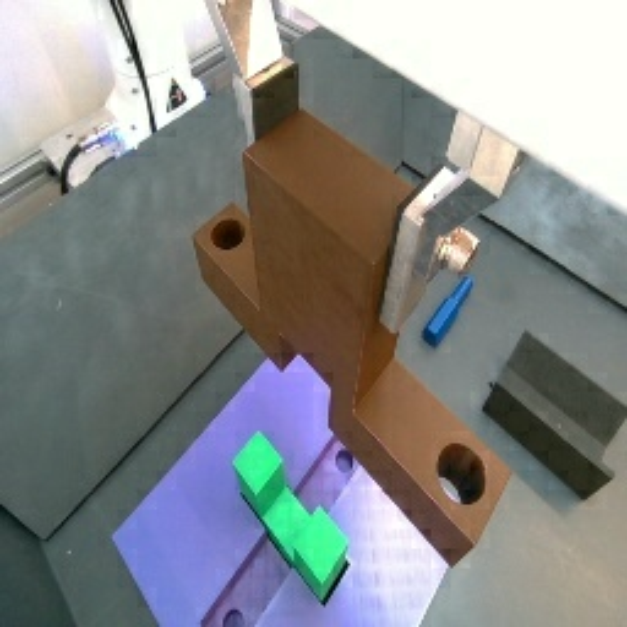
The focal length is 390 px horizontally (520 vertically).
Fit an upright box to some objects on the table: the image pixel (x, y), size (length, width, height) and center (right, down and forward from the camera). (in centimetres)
1. blue plastic peg: [444, 317]; [10.0, 2.2, 1.9]; [18.0, -0.2, 50.7] cm

